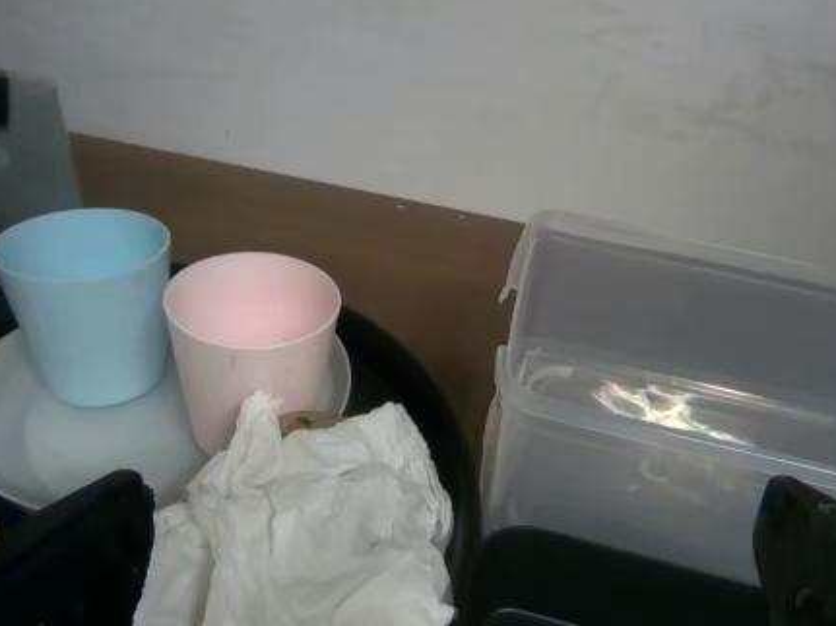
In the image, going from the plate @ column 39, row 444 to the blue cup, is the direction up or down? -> up
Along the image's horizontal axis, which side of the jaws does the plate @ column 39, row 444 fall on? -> left
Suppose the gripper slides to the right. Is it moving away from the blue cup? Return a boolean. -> True
